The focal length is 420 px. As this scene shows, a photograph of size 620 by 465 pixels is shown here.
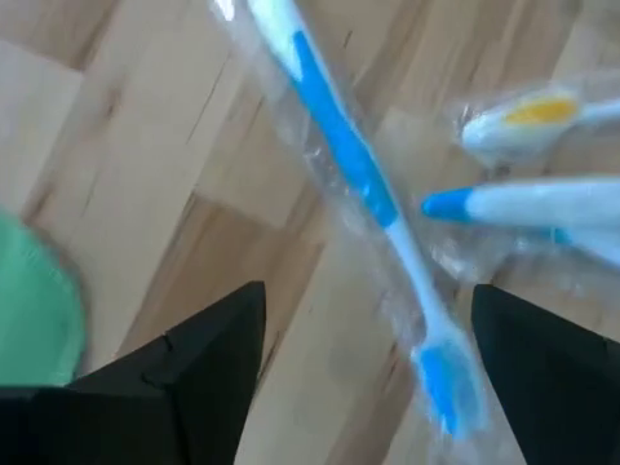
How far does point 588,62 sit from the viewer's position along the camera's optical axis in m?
0.129

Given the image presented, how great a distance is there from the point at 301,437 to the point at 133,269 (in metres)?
0.072

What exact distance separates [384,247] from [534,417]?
6.4 centimetres

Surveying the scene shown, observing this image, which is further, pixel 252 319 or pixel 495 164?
pixel 495 164

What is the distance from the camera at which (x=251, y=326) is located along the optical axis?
94mm

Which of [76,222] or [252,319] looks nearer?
[252,319]

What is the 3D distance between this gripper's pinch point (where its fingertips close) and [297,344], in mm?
31

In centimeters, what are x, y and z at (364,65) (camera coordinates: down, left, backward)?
(-5.2, -1.7, -13.0)

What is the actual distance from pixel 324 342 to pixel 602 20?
0.136 m

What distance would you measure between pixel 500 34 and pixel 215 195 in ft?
0.342

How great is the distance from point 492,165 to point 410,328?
2.28 inches

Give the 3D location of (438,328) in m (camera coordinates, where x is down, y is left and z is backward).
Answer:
(0.029, -0.039, -0.124)

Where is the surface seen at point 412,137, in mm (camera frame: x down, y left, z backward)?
(-30, -32, -130)

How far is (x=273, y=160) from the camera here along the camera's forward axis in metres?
0.129

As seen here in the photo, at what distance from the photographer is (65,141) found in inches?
5.02

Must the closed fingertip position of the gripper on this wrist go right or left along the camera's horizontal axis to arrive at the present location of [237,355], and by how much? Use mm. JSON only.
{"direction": "left", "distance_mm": 30}

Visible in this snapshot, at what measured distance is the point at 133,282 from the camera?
5.00 inches

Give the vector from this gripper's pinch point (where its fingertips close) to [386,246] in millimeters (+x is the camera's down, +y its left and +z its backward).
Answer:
(-16, -8, -20)

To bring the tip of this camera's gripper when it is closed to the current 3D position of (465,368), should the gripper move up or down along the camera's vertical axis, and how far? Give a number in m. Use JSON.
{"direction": "down", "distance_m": 0.021}

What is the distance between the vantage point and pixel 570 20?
130mm

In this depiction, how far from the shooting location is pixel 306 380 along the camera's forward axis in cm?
12.8

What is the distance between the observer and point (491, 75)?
0.131 meters

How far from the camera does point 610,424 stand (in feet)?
0.192

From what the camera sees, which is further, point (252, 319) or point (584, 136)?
point (584, 136)

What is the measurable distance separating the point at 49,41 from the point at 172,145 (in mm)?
47
